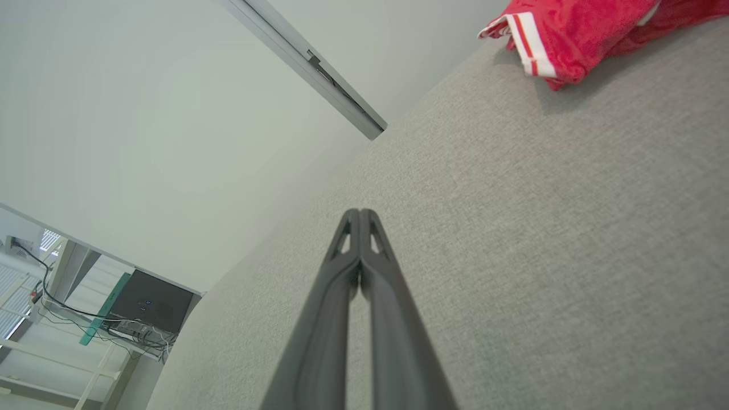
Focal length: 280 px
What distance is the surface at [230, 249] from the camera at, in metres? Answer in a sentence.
Looking through the camera, the surface at [230, 249] is about 1.017 m away.
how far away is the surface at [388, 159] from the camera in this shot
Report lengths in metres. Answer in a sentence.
The camera sees the surface at [388, 159] at a depth of 0.353 m.
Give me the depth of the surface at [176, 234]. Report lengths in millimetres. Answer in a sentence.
The surface at [176, 234] is at a depth of 961 mm.
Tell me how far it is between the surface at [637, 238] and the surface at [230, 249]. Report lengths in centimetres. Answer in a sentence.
The surface at [230, 249] lies at a distance from the surface at [637, 238] of about 109.1 cm.
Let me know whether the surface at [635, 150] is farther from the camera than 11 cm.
yes
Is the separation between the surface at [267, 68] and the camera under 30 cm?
no
